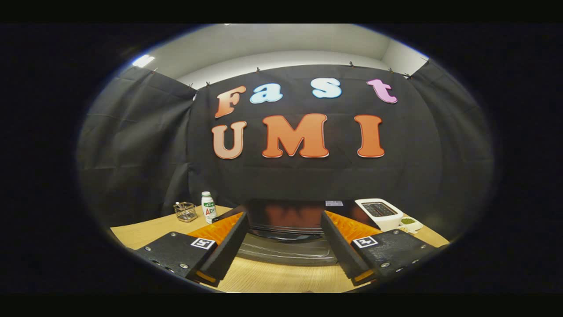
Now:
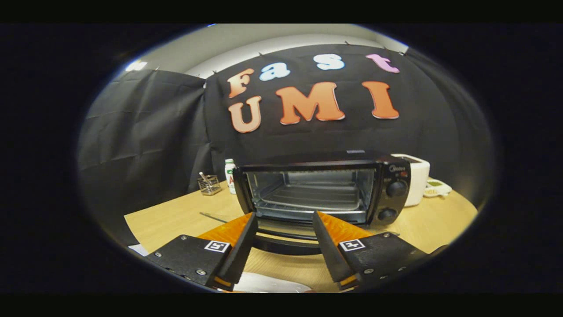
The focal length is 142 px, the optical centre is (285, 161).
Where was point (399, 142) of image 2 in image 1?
[378, 182]
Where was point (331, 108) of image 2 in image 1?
[316, 144]
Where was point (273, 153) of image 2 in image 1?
[251, 184]
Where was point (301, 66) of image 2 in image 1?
[295, 91]
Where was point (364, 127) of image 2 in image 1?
[346, 165]
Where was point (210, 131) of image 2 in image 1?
[190, 149]
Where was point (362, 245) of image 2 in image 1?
on the gripper
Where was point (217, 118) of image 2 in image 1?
[199, 137]
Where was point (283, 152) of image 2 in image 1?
[261, 184]
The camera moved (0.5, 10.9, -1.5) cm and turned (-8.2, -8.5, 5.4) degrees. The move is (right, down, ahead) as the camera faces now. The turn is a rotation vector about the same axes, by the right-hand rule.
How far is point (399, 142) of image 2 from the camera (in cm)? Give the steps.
Match in image 1: (378, 182)
Lens distortion: too large to triangulate
Depth by eye ~ 58.5 cm
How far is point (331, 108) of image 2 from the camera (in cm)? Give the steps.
Match in image 1: (316, 144)
Lens distortion: too large to triangulate
Depth by eye ~ 69.3 cm
